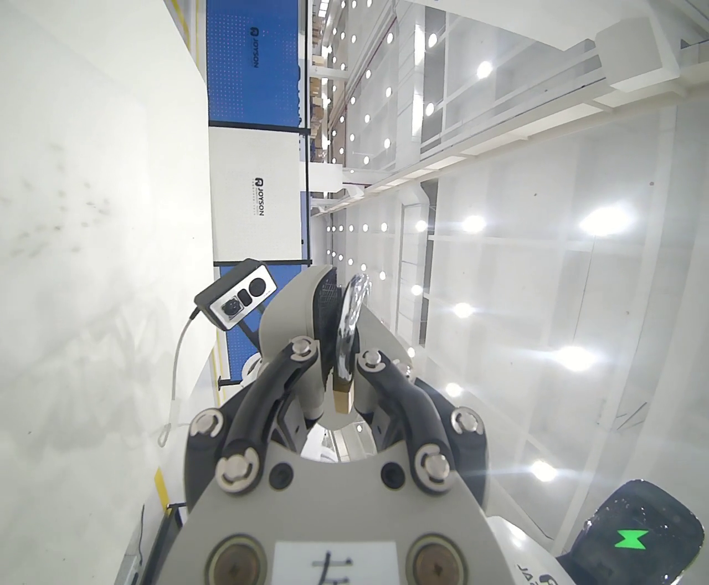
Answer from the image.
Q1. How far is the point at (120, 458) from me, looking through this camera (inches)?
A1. 9.6 inches from the camera.

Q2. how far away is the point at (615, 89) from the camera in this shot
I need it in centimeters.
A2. Depth: 269.9 centimeters.

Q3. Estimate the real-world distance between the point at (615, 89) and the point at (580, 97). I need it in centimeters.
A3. Roughly 39.1 centimeters.

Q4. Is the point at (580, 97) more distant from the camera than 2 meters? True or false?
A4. True

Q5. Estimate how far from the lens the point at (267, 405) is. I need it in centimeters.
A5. Close to 7.6 centimeters.

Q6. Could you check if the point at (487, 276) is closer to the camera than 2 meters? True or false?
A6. False

